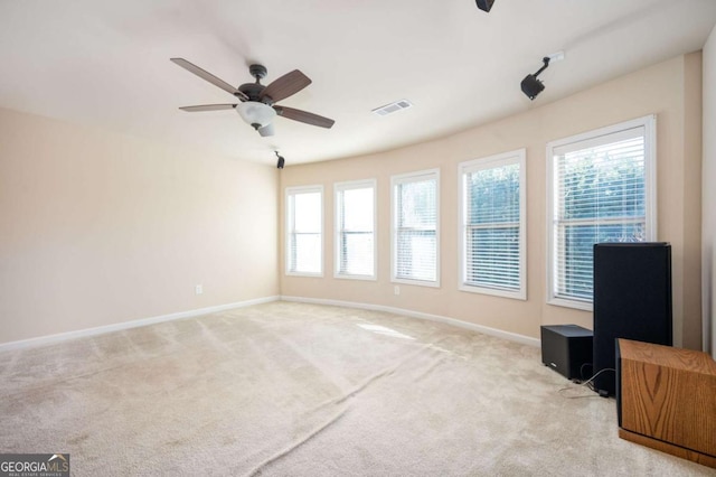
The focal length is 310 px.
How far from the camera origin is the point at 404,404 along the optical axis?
224 cm

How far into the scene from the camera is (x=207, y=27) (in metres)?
2.08

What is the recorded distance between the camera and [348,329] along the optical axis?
410 cm

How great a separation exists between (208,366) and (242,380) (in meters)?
0.51

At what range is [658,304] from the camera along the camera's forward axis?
2.13 meters

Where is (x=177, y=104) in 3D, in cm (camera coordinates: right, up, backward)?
(-192, 142, -328)

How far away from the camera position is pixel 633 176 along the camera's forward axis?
2.72 metres

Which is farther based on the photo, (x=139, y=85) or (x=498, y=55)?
(x=139, y=85)

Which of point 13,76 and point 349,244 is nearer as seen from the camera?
point 13,76

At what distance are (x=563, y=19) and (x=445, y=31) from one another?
29.6 inches

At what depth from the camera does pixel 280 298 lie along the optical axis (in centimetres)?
616

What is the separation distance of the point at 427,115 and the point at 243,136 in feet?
8.18

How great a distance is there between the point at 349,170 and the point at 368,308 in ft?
7.91

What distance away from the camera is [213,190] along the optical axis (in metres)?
5.18

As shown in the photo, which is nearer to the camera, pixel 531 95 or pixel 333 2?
pixel 333 2

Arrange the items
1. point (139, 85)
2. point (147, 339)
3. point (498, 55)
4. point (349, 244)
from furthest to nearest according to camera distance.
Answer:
point (349, 244)
point (147, 339)
point (139, 85)
point (498, 55)

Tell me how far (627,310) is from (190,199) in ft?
17.8

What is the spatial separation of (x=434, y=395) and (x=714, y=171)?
2.51 metres

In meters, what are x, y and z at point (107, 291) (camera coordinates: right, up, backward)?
(-3.29, -0.70, -4.06)

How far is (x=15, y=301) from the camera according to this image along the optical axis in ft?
11.2

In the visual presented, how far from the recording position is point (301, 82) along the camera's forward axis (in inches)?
88.8

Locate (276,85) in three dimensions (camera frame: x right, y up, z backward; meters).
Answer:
(-0.61, 1.15, -2.32)

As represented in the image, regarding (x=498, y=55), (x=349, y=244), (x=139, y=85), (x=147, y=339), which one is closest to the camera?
(x=498, y=55)
